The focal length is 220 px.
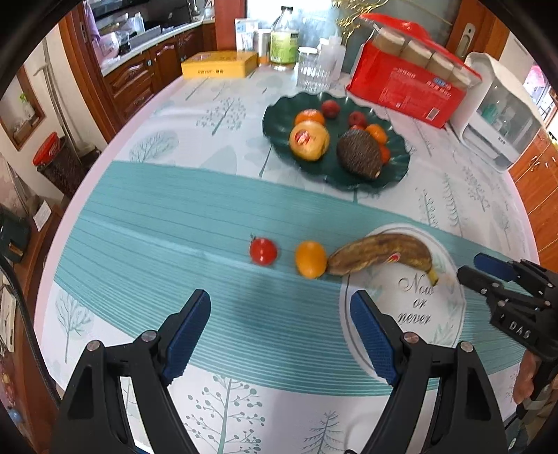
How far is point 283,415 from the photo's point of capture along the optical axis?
0.156m

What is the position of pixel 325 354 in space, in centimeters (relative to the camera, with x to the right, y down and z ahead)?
(4.7, 11.6, 18.5)

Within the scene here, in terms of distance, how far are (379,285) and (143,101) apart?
1.607 m

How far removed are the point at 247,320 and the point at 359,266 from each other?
0.403ft

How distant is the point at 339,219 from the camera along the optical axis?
252 millimetres

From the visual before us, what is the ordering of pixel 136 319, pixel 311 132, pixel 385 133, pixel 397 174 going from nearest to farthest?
pixel 136 319 → pixel 311 132 → pixel 397 174 → pixel 385 133

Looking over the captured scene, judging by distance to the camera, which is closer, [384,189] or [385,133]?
[384,189]

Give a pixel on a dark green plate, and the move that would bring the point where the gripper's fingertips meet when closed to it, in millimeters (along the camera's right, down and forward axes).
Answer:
(275, 139), offset (-3, -169, 146)

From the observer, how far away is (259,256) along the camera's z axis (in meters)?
0.205

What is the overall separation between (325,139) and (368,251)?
0.150 metres

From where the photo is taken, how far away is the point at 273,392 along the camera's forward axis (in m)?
0.166

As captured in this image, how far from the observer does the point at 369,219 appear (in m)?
0.255

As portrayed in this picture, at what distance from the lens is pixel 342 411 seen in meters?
0.158

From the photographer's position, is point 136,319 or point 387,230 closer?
point 136,319

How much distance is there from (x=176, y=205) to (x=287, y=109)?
243 mm

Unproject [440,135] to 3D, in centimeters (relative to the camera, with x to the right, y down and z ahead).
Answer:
(42.0, -26.1, 38.7)

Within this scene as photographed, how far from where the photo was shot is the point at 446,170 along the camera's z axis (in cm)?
32.2

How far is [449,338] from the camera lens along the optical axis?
0.621 feet

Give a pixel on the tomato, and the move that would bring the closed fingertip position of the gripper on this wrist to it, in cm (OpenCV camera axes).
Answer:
[263,251], offset (-1.3, -2.1, 7.5)
